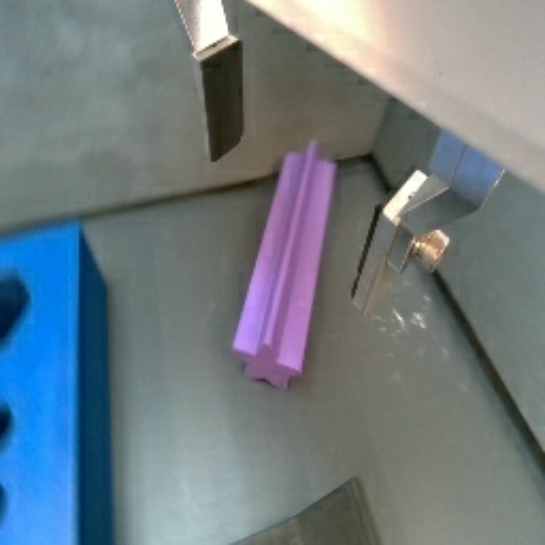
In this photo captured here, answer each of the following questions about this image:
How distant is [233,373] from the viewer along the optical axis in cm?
22.3

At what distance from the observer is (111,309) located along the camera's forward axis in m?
0.242

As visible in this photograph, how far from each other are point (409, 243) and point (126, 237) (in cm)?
23.6

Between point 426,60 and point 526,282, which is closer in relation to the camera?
point 426,60

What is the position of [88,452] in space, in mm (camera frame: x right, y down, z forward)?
(-87, 65, 162)

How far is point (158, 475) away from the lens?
192 mm

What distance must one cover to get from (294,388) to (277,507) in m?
0.055

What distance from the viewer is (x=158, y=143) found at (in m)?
0.280

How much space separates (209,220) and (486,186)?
228 mm

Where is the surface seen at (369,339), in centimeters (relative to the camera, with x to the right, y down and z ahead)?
(7.4, 3.5, 23.8)

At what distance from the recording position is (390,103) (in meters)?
0.318

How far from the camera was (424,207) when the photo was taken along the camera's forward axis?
0.316 ft

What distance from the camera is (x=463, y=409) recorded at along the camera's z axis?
215 mm

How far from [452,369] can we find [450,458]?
4.8 cm

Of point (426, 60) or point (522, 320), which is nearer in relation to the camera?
point (426, 60)

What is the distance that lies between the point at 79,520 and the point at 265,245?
5.98 inches

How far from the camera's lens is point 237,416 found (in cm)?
21.0

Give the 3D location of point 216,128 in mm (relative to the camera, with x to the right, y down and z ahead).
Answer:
(-22, -48, 145)

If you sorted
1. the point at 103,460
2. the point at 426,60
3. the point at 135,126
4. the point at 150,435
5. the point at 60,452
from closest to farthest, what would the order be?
the point at 426,60
the point at 60,452
the point at 103,460
the point at 150,435
the point at 135,126

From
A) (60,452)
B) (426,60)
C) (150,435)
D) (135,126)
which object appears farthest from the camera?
(135,126)

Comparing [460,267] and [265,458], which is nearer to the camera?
[265,458]

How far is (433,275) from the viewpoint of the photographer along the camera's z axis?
0.266 metres

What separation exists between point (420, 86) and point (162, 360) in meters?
0.201
